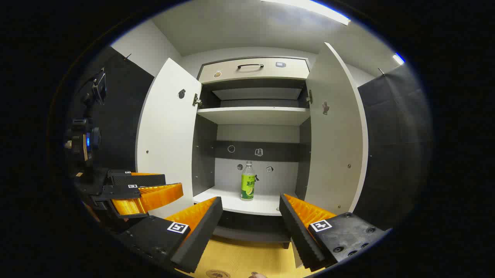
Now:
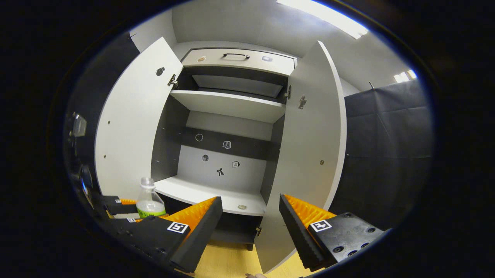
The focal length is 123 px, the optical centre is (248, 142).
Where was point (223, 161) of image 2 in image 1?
[257, 168]
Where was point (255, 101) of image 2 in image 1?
[280, 110]
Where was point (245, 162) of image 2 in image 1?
[278, 166]
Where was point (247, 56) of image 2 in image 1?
[261, 65]
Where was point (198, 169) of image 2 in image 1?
[234, 178]
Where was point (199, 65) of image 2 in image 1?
[217, 81]
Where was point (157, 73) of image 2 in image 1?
[180, 96]
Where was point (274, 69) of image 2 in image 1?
[290, 74]
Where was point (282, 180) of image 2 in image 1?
[316, 181]
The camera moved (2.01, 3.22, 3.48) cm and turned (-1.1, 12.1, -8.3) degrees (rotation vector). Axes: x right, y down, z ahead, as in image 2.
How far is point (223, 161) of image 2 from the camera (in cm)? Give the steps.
In image 1: (257, 168)
Lens distortion: small
With the camera's turn undone = (257, 168) rotated by (1.1, -12.1, 8.3) degrees = (227, 165)
Disparity in x = 227 - 223 = 4 px, too small to triangulate
Depth: about 63.9 cm
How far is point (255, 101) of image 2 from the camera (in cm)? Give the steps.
In image 1: (280, 110)
Lens distortion: too large to triangulate
Depth: about 42.0 cm
